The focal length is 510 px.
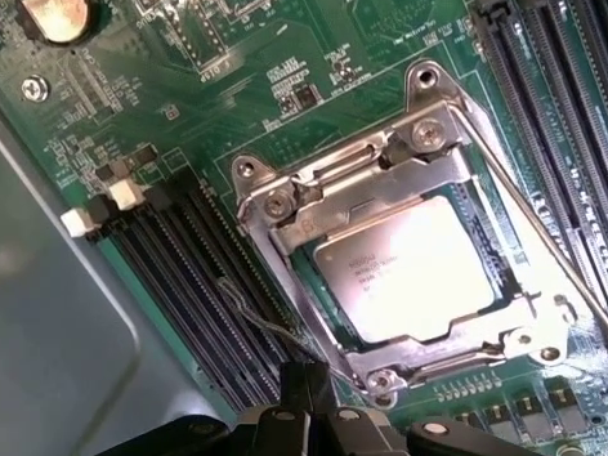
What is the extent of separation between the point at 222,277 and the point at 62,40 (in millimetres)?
86

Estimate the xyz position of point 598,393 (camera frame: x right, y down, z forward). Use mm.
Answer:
(94, 53, 169)

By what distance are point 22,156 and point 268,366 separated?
0.360 feet

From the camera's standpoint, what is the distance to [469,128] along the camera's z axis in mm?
133

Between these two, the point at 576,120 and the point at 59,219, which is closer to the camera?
the point at 576,120

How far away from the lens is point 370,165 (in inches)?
5.51

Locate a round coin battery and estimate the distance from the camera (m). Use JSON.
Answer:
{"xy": [57, 5], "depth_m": 0.133}

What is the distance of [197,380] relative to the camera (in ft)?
0.63

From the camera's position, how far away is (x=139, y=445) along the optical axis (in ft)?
0.30

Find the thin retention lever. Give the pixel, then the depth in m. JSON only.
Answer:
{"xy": [576, 280], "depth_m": 0.151}

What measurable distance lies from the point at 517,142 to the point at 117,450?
0.12 m

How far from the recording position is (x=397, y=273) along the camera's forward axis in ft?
0.49

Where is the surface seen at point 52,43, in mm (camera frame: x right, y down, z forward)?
(-72, -53, 138)

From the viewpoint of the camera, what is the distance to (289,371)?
0.451ft

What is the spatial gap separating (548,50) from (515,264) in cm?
5.8

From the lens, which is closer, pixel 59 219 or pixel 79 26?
pixel 79 26

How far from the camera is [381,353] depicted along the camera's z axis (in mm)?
165

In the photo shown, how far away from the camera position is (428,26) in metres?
0.13

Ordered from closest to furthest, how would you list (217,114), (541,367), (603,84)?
(603,84), (217,114), (541,367)

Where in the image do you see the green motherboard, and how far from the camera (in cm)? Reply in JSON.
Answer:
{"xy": [280, 36], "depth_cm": 13.4}
